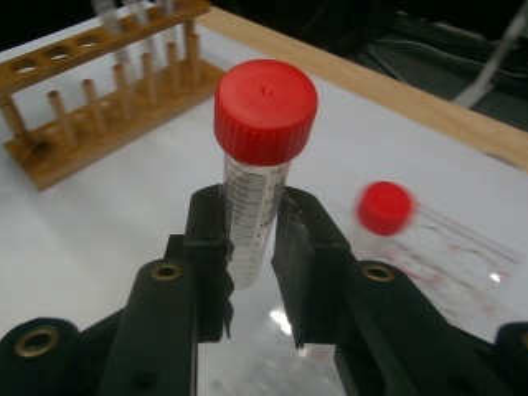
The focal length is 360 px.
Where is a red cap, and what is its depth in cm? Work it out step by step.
Location: (266, 89)
Edges: (265, 60), (265, 165)
Size in pixels = 165 − 60 = 105 px
Physical size ≈ 1.8 cm
Distance = focal length × physical size ÷ size in pixels = 360 × 1.8 ÷ 105 = 6.2 cm
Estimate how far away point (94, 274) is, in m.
0.261
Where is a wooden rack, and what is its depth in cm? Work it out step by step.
Location: (55, 149)
Edges: (10, 130), (199, 57)
Size in pixels = √((199 − 10)² + (130 − 57)²) = 203 px
Physical size ≈ 19.3 cm
Distance = focal length × physical size ÷ size in pixels = 360 × 19.3 ÷ 203 = 34.2 cm
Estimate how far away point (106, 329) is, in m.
0.067
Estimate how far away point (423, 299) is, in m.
0.063
